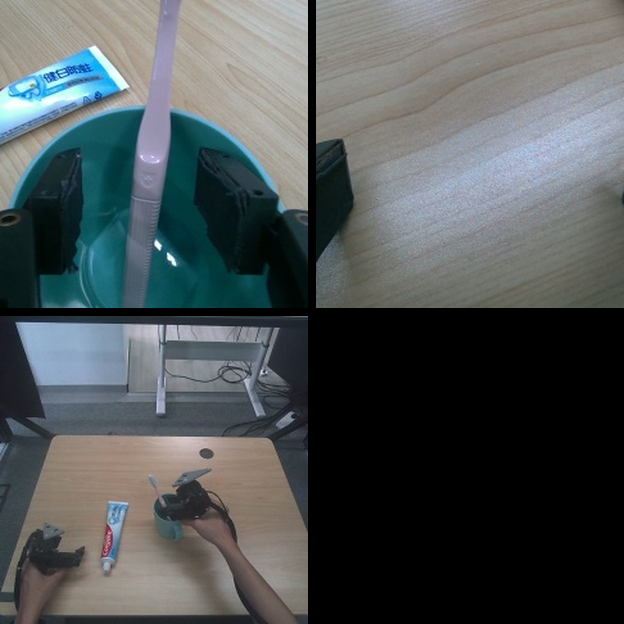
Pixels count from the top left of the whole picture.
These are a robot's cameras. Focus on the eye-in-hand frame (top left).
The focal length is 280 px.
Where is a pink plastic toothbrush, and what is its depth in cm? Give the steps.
Pixel: (152, 154)
Endpoints: (137, 152), (168, 155)
Apparent size = √((168 - 137)² + (155 - 152)²) = 31 px
True size ≈ 1.2 cm
Depth = focal length × true size / apparent size = 280 × 1.2 / 31 = 10.8 cm
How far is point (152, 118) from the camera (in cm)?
9.9
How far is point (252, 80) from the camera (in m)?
0.231
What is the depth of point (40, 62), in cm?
26.8
